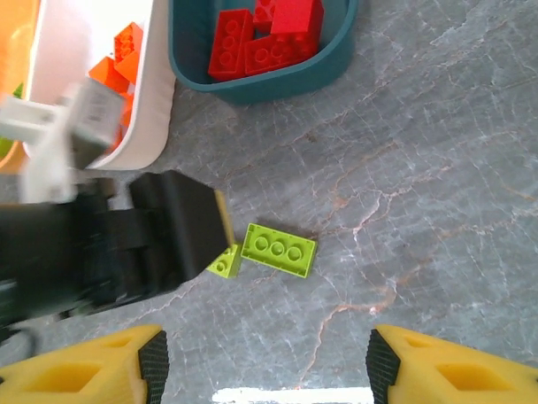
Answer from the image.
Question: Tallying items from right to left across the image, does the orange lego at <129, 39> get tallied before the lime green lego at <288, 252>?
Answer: No

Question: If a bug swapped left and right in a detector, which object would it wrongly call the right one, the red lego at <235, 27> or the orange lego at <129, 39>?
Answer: The orange lego

